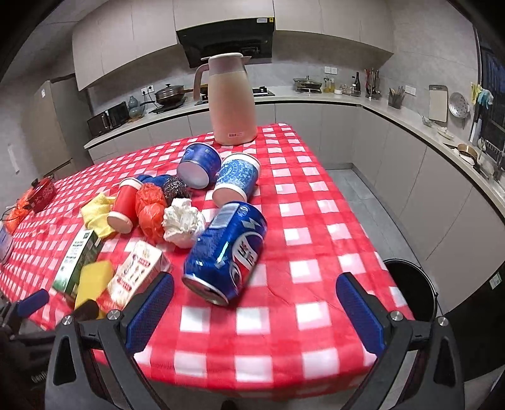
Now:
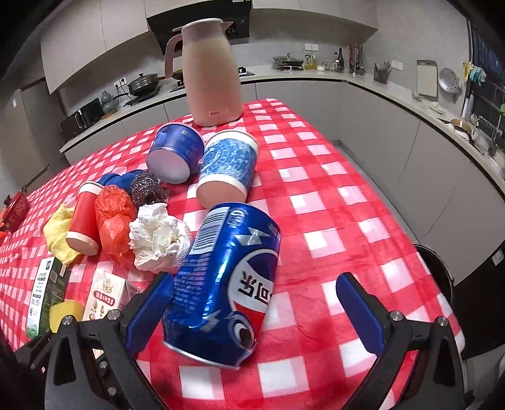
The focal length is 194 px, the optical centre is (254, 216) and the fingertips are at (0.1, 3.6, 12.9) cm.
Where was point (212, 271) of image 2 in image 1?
[225, 237]
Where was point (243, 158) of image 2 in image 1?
[246, 174]
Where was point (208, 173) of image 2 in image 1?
[221, 182]
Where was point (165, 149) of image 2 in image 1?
[192, 162]
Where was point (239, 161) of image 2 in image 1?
[243, 176]
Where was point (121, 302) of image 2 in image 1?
[155, 266]
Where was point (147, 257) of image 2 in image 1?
[174, 232]
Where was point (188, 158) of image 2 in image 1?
[208, 170]
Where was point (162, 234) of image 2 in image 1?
[186, 217]
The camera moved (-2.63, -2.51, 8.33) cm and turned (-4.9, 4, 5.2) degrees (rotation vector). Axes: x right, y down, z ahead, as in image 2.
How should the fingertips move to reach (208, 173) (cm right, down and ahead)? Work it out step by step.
Same point in image 1: (221, 182)
Lens distortion: small
Corrected for the turn = (221, 182) rotated by (4.9, -4, -5.2) degrees = (202, 168)
Parallax in x = 202 - 208 = -6 px, too small to triangulate
Depth by eye ≈ 18.3 cm
Right of the camera ≈ -4.5 cm
Down from the camera ≈ -4.3 cm
Offset = (right, down, depth) - fingertips = (-4.5, -4.3, 18.3) - (0.1, 3.6, 12.9) = (-4.6, -7.9, 5.4) cm
Between the fingers? no
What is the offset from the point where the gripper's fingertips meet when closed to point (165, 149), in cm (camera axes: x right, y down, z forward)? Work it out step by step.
Same point in image 1: (192, 162)
Lens distortion: too large to triangulate
Depth by eye ≈ 21.2 cm
Right of the camera ≈ -11.0 cm
Down from the camera ≈ -8.4 cm
Offset = (right, down, depth) - fingertips = (-11.0, -8.4, 21.2) - (0.1, 3.6, 12.9) = (-11.1, -12.0, 8.3) cm
Between the fingers? no
